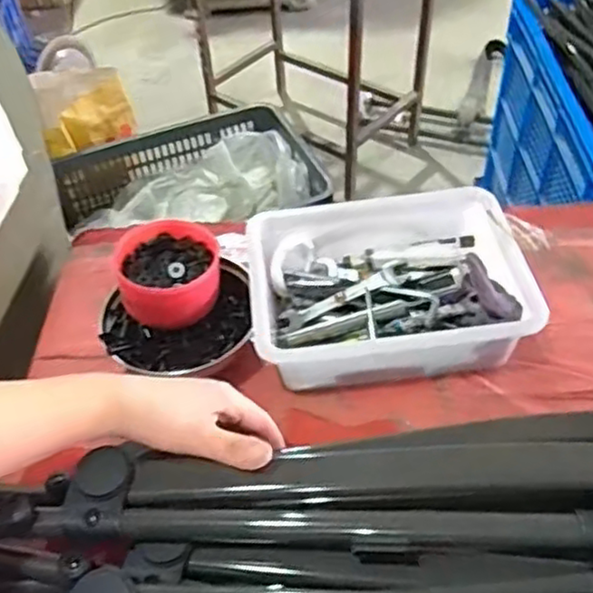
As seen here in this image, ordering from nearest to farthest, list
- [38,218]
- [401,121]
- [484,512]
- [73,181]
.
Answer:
[484,512] < [38,218] < [73,181] < [401,121]

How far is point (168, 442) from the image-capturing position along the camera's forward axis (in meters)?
0.454

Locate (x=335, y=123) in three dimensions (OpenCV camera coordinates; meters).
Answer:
(0.139, -0.610, 2.427)

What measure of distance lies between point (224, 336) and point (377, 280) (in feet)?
0.512

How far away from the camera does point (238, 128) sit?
5.860 feet

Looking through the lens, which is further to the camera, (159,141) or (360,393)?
(159,141)

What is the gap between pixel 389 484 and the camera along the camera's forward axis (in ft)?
1.443

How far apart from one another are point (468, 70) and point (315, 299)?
2.139 metres

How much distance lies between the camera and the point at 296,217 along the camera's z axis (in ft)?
2.217

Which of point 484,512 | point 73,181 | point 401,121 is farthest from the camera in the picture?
point 401,121

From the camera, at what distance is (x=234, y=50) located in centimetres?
275.6

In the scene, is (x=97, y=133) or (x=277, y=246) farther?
(x=97, y=133)

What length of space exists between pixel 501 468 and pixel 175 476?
212 mm

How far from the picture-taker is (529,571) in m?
0.393

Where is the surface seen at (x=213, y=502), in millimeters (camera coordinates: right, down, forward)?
(-54, 134, 445)

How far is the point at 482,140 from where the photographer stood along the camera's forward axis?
2.247 metres

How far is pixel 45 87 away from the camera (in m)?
1.712

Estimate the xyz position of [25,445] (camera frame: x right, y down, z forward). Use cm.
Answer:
(-16.9, 9.3, 42.4)

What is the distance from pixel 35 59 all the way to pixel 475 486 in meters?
2.313

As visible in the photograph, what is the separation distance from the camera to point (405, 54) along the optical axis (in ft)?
7.946

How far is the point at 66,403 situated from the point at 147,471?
2.79 inches

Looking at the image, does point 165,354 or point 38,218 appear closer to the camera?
point 165,354

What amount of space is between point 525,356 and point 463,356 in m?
0.073
